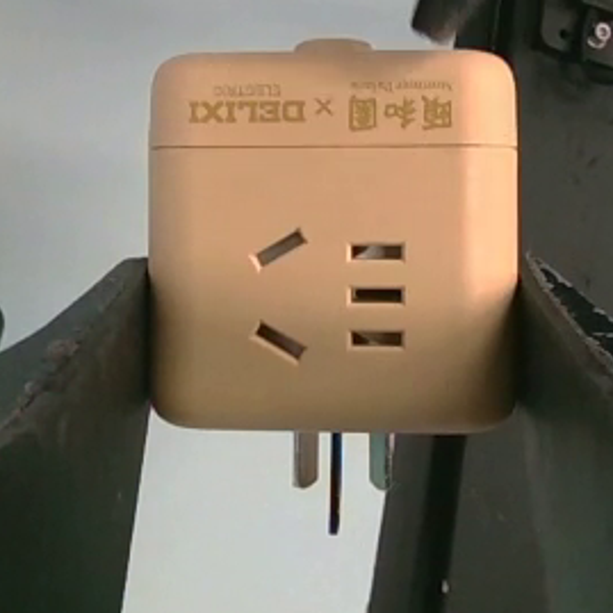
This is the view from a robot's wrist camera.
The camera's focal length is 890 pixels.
**Measure the width of the tan socket cube from the image. I need it in cm. Leave out the unit.**
5.6

